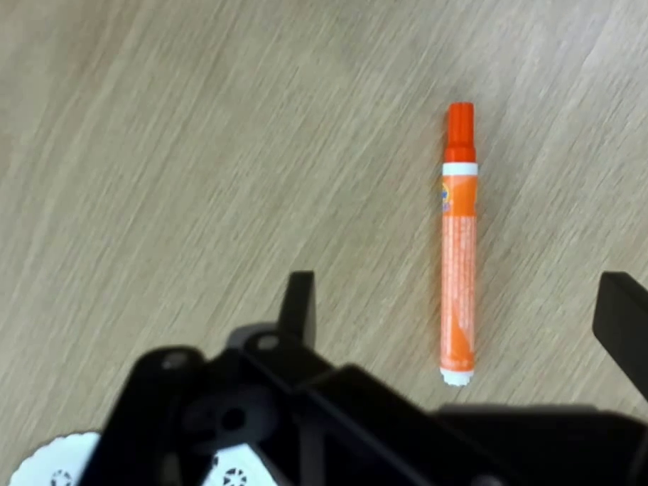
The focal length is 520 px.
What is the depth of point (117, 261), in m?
0.268
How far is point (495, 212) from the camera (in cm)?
25.1
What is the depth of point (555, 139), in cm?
24.7
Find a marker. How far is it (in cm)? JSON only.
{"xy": [457, 258], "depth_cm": 23.8}
